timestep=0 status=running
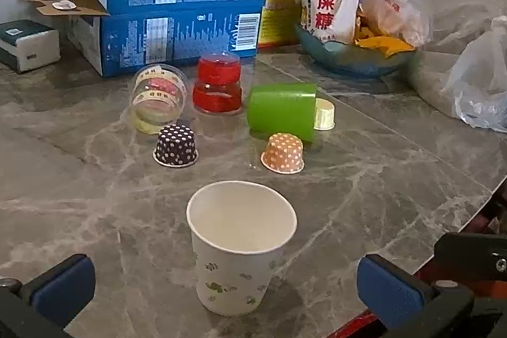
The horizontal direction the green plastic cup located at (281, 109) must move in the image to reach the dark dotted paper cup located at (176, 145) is left.
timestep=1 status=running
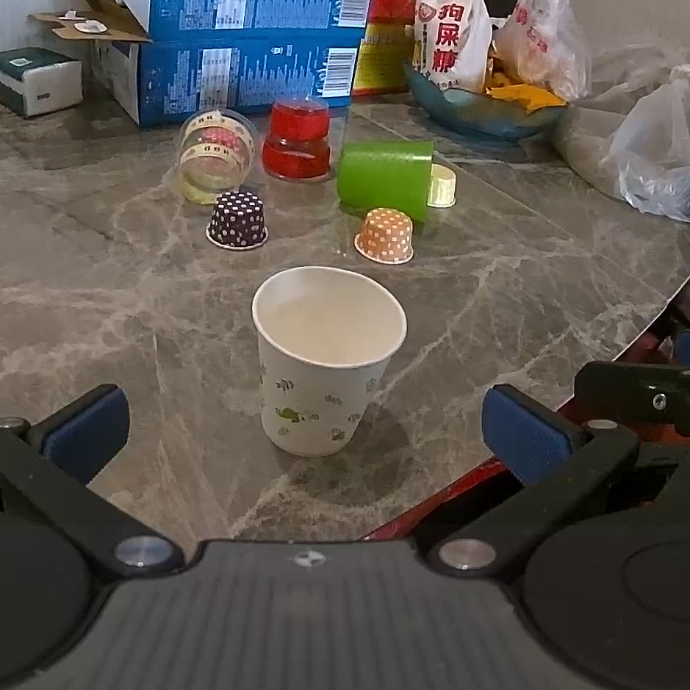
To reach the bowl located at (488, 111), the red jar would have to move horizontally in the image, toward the right.
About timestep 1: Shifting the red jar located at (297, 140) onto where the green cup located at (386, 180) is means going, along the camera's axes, 0.076 m right, 0.047 m down and 0.050 m back.
